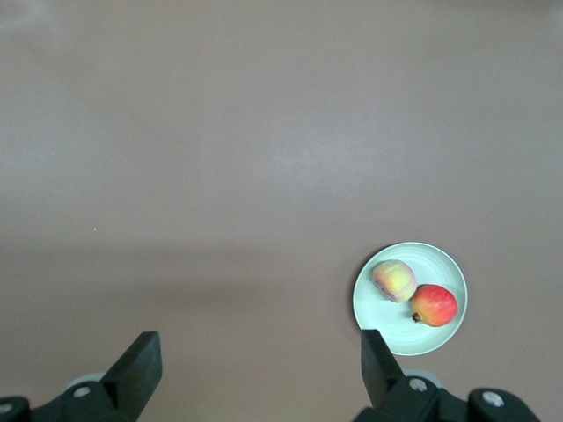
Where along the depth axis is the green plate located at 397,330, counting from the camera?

Approx. 26.8 inches

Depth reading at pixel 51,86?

Approx. 25.1 inches

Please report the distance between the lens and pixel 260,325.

Approx. 26.7 inches

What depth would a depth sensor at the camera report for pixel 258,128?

Approx. 25.7 inches

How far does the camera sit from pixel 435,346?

Approx. 26.3 inches

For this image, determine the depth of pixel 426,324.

Approx. 24.8 inches

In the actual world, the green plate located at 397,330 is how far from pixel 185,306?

Approx. 16.8 inches

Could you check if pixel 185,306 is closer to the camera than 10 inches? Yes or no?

No

